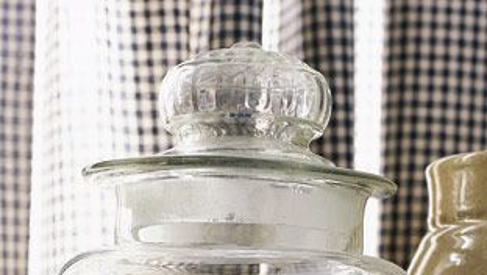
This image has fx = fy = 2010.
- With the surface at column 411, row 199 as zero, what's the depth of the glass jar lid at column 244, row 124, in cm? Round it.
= -31
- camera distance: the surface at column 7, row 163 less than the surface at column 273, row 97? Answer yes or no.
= no
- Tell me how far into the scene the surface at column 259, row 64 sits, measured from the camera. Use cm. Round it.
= 96
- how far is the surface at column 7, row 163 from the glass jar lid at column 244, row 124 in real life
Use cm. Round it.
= 31
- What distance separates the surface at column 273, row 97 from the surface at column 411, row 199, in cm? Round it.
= 32
